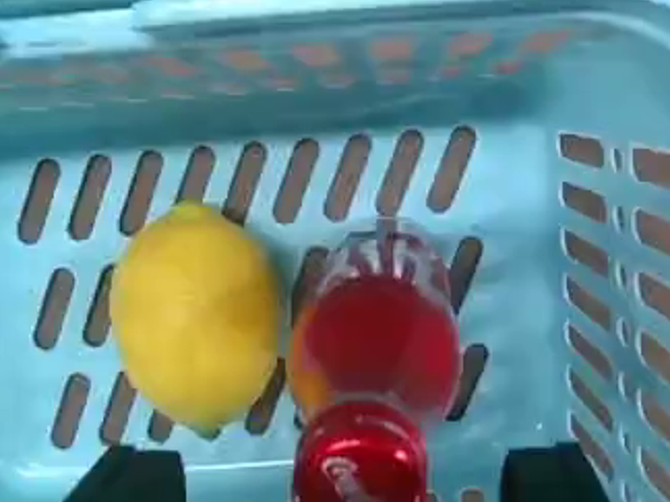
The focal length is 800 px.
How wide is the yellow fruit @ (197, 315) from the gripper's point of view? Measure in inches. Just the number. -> 2.8
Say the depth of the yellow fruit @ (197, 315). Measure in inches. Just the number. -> 11.3
